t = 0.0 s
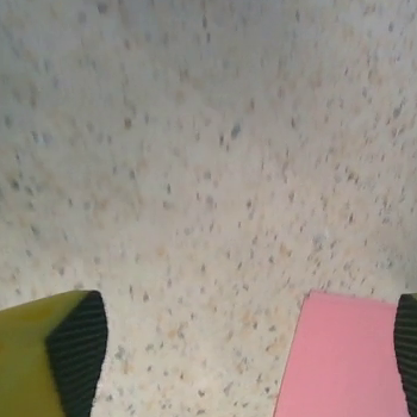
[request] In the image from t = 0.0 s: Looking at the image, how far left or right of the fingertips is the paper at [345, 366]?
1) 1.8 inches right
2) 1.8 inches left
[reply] 1
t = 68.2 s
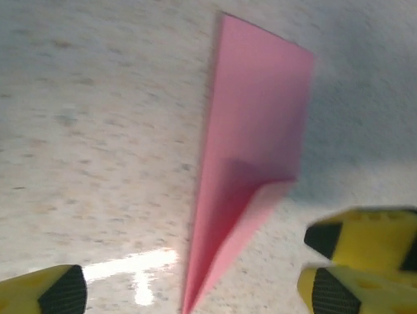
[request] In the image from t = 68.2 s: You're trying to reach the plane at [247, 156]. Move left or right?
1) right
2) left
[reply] 1
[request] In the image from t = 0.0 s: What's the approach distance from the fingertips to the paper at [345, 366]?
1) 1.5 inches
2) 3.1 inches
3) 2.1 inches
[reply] 2
